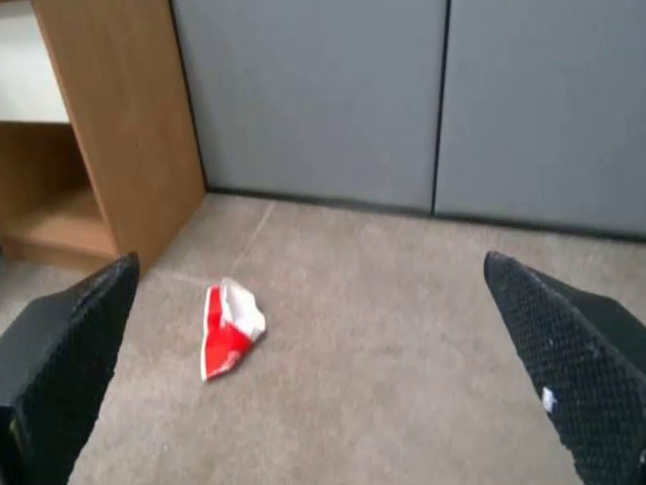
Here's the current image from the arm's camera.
what depth is the crushed red-and-white cup at
Measure in mm.
671 mm
Give your best guess for how wide the crushed red-and-white cup is. Measure in mm.
106 mm
